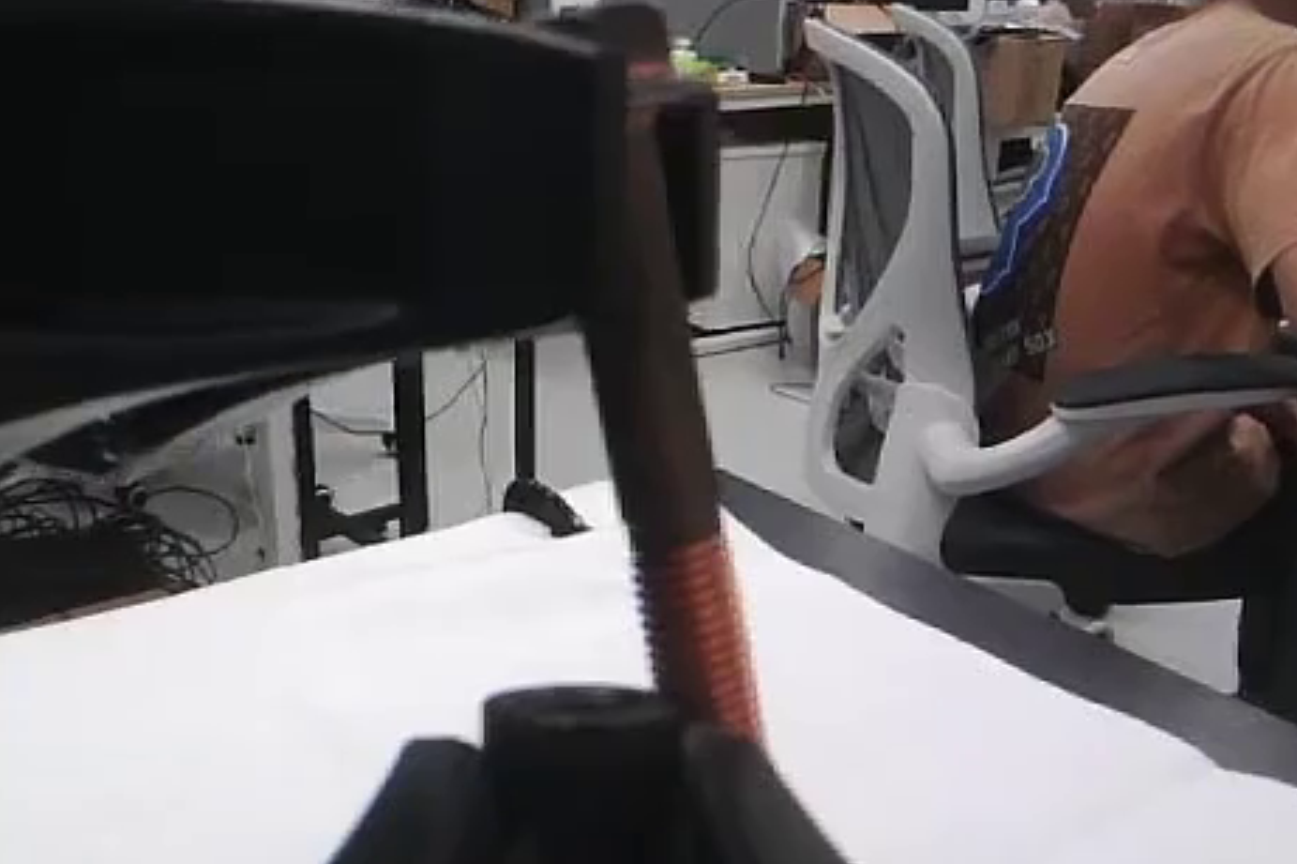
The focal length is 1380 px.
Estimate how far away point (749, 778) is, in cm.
10.7
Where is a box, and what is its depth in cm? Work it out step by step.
Position in the image: (1022, 66)
Edge pixels: (1024, 35), (1024, 128)
Span in pixels = 128 - 35 = 93 px
Real span ≈ 21.3 cm
Depth = focal length · real span / span in pixels = 1380 · 21.3 / 93 = 316.1 cm
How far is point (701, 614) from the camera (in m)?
0.129
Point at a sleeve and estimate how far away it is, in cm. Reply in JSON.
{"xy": [1281, 139], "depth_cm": 133.9}
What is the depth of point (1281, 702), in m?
1.427
